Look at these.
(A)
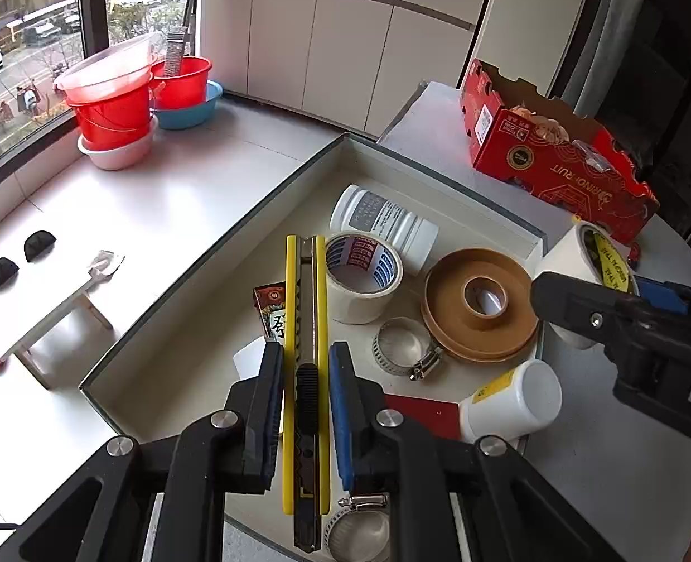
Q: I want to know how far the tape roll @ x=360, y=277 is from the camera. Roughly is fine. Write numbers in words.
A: Twenty-three centimetres.
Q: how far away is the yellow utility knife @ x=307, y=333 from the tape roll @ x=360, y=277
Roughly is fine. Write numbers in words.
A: Eleven centimetres.
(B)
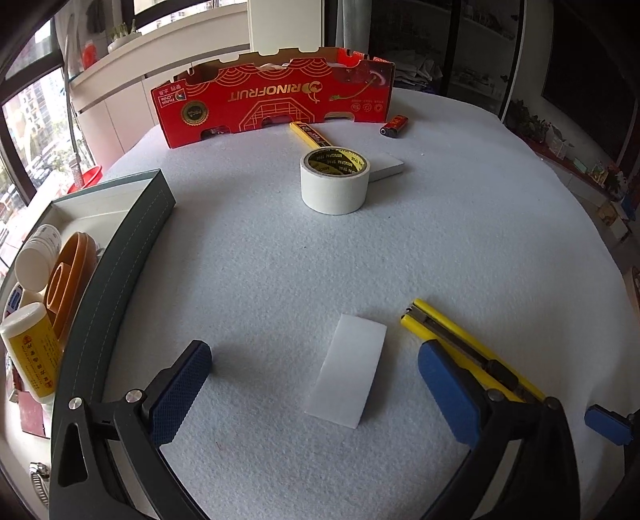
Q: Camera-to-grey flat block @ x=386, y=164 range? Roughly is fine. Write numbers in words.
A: Nineteen centimetres.
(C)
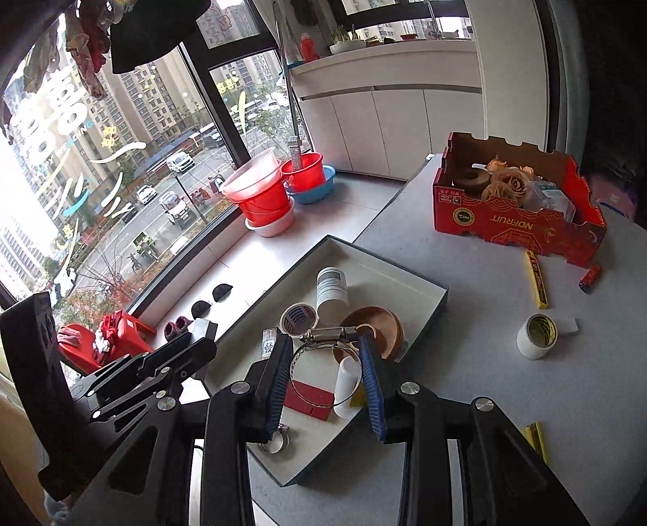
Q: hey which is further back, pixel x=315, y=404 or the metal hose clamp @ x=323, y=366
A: The metal hose clamp @ x=323, y=366.
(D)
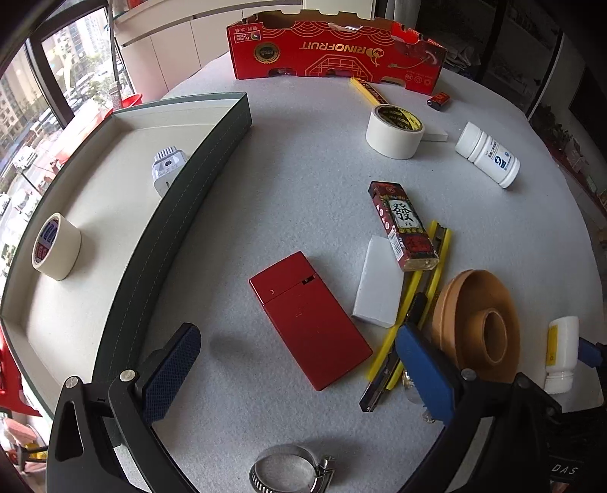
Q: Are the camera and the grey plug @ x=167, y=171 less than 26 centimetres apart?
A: Yes.
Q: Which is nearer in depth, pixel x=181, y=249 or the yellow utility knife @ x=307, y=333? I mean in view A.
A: The yellow utility knife @ x=307, y=333.
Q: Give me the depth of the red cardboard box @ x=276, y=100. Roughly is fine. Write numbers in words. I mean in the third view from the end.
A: Twenty-three centimetres.
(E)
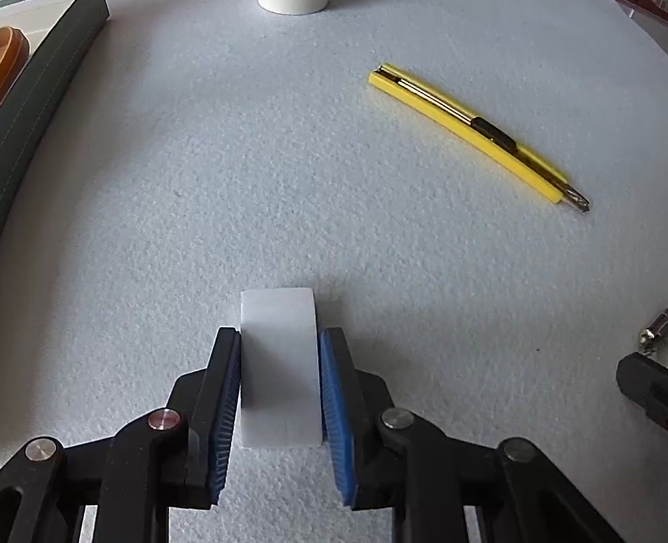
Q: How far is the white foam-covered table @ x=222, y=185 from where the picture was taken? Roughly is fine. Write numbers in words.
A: Sixteen centimetres.
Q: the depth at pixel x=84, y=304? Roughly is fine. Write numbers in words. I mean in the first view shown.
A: Fifty-eight centimetres.
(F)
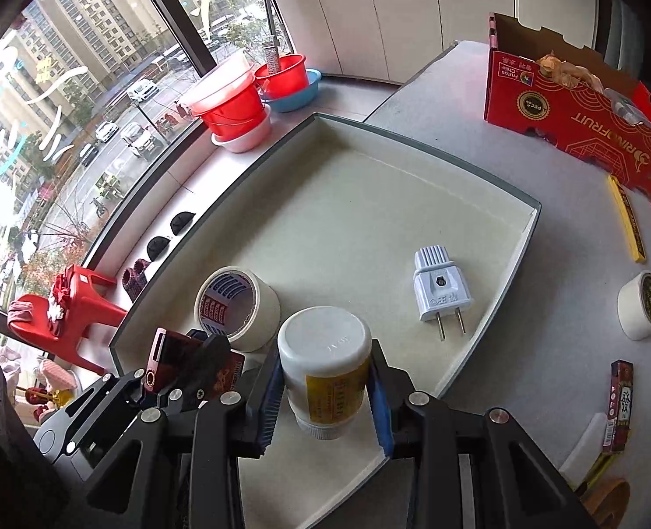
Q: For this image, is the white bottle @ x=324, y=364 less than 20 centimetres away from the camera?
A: Yes.
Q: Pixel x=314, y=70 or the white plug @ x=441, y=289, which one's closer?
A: The white plug @ x=441, y=289.
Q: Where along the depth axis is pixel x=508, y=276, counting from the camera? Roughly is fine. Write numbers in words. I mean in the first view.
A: Twenty-three centimetres.
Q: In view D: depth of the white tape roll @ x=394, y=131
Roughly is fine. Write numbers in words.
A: Fifteen centimetres.
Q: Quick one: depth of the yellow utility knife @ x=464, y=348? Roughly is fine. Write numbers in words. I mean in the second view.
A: Ten centimetres.
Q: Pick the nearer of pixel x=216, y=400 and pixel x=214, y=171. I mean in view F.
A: Pixel x=216, y=400.
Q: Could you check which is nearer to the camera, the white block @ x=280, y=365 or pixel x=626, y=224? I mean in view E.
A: The white block @ x=280, y=365.
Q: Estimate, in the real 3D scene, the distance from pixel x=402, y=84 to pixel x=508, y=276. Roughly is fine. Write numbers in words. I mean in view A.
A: One hundred eleven centimetres.
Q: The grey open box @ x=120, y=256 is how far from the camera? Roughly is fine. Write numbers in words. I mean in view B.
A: Twelve centimetres.
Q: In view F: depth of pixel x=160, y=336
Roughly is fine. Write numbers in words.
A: Eleven centimetres.
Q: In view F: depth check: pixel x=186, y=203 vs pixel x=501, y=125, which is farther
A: Pixel x=186, y=203.
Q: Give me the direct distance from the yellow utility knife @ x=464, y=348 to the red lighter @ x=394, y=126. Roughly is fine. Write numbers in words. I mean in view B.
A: Twenty-six centimetres.
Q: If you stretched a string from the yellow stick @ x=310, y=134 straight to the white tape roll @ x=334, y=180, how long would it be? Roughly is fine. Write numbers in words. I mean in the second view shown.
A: Twelve centimetres.
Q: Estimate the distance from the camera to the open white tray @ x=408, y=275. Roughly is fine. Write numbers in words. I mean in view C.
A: Thirty-one centimetres.
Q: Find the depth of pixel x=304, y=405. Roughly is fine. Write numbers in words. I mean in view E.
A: Eleven centimetres.
